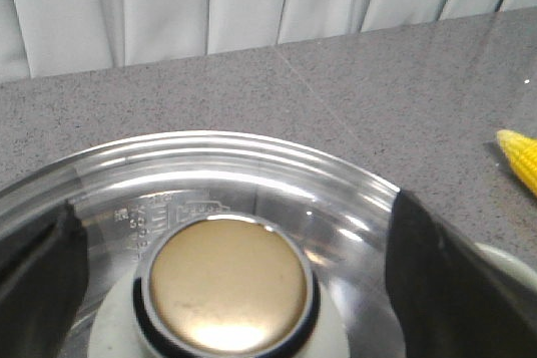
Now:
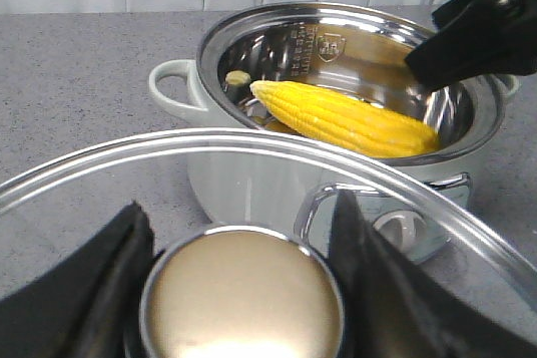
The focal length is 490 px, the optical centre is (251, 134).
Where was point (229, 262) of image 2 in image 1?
moved
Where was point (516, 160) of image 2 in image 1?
hidden
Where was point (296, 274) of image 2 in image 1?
moved
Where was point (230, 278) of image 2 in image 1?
moved
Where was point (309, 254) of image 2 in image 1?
moved
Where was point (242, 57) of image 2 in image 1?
out of view
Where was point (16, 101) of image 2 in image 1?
out of view
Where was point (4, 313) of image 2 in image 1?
on the gripper
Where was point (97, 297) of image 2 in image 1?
on the gripper
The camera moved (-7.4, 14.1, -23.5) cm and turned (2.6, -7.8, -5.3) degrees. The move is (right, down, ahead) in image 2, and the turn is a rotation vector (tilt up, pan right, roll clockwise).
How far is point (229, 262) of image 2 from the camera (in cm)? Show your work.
Same point in image 1: it moved, so can't triangulate
Estimated depth ≈ 9.9 cm
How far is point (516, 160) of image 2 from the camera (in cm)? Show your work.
Same point in image 1: hidden, so can't triangulate
Estimated depth ≈ 52.9 cm
